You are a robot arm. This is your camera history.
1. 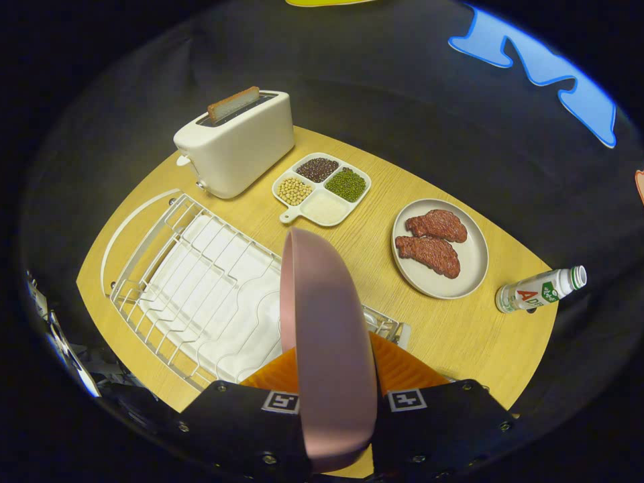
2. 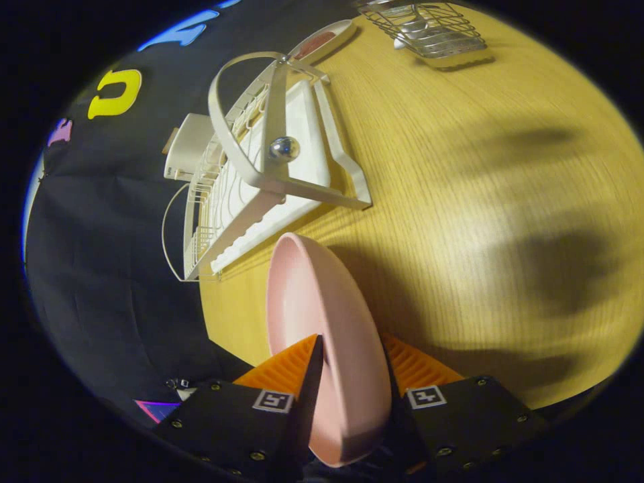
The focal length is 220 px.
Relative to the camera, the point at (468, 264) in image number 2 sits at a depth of 4in.
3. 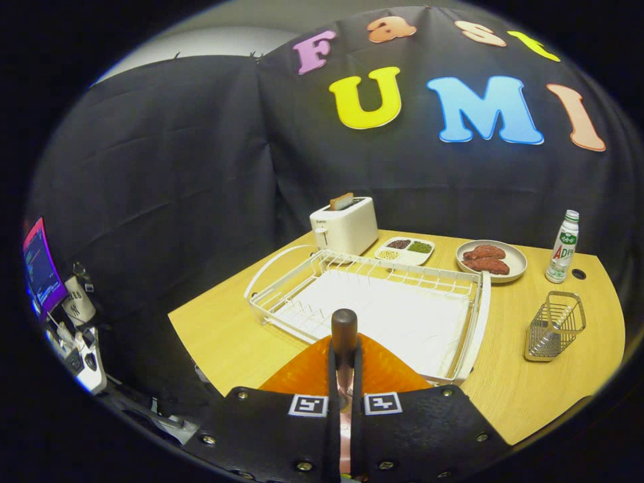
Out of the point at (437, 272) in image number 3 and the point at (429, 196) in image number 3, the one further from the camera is the point at (429, 196) in image number 3.
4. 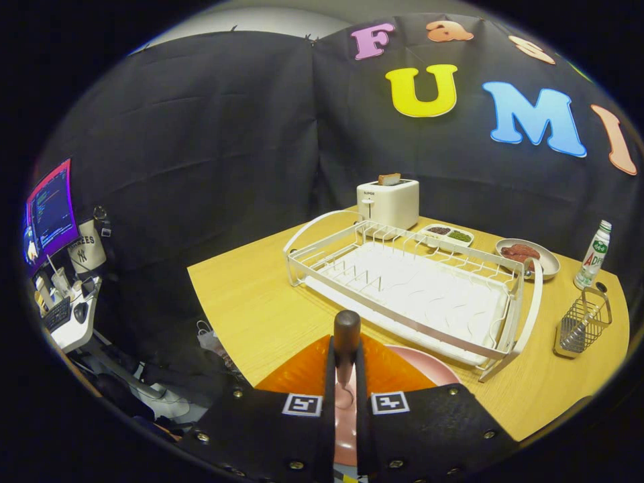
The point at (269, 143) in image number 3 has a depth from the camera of 43in.
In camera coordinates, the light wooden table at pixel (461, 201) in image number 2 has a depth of 4in.
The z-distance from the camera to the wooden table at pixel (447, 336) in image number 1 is 11in.
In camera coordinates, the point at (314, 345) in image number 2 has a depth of 5in.
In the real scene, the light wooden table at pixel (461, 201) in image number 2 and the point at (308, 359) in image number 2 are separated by 5in, point to point.
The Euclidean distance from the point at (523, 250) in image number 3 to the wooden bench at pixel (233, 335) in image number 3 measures 32in.
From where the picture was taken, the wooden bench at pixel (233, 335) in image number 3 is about 15in away.
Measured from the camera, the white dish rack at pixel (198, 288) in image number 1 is 12in away.
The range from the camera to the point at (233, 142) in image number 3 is 38in.
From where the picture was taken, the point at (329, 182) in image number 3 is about 37in away.
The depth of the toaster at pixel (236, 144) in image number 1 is 12in.
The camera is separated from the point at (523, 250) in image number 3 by 18in.
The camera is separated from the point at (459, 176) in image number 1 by 16in.
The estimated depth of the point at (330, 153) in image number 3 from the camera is 34in.
